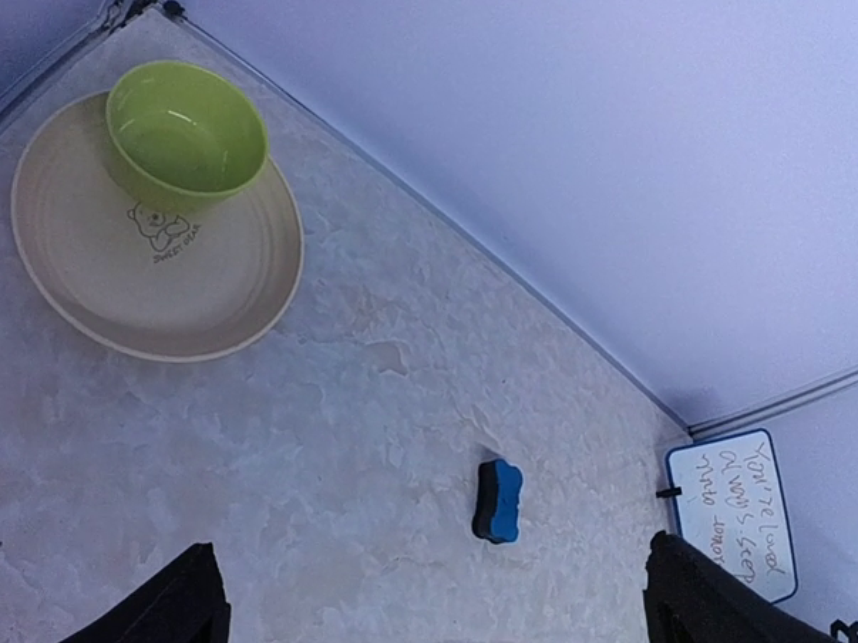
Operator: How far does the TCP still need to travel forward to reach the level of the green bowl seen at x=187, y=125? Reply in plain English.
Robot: 27.5 centimeters.
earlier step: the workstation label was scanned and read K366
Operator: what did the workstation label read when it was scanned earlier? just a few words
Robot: it read K366
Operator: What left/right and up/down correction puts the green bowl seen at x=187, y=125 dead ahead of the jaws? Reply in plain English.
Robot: It needs 16.9 centimeters left and 7.8 centimeters up.
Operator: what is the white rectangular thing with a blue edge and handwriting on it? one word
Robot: whiteboard
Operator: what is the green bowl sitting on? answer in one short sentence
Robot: the green bowl is sitting on a beige plate.
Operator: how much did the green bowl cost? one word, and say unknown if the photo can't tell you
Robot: unknown
